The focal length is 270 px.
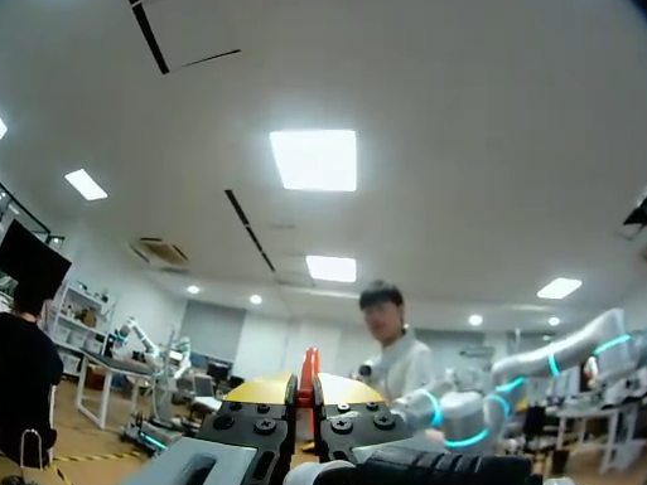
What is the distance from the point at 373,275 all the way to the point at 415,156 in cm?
204.2

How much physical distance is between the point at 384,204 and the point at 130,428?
11.189 ft

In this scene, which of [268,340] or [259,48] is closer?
[259,48]

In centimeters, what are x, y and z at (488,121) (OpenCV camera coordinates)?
(110.8, -82.4, 140.5)

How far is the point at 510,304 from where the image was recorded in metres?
3.818

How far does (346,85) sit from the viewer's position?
140.6 cm

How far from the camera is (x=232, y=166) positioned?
2.125m

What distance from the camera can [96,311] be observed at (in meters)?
3.290

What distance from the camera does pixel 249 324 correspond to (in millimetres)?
5555

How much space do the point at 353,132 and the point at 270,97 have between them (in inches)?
23.22

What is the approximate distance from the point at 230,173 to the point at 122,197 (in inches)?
67.00

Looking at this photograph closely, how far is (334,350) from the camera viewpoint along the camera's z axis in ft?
16.254

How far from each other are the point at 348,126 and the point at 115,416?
13.273 feet

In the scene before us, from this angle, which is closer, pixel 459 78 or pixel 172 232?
pixel 459 78

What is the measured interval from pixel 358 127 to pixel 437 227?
134.8cm

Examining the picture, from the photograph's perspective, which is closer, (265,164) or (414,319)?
(265,164)

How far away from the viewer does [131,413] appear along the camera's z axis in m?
2.376

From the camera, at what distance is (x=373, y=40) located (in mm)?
1126

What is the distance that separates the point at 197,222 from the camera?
2.951 meters

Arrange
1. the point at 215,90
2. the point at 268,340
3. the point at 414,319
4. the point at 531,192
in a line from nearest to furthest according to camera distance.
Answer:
the point at 215,90 < the point at 531,192 < the point at 414,319 < the point at 268,340

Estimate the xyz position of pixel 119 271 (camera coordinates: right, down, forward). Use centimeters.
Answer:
(-396.9, 50.0, 408.0)

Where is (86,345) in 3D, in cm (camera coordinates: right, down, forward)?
(-390.9, 164.3, 285.1)

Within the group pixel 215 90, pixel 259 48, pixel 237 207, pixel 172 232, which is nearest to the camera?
pixel 259 48
